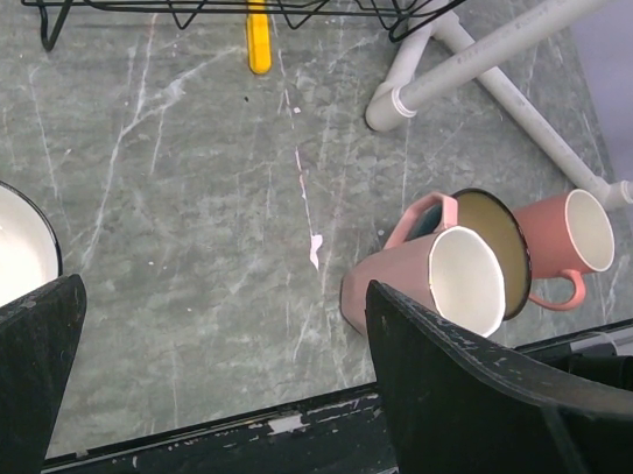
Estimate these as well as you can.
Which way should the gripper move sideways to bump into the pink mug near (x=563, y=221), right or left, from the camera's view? Right
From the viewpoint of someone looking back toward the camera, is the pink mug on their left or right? Left
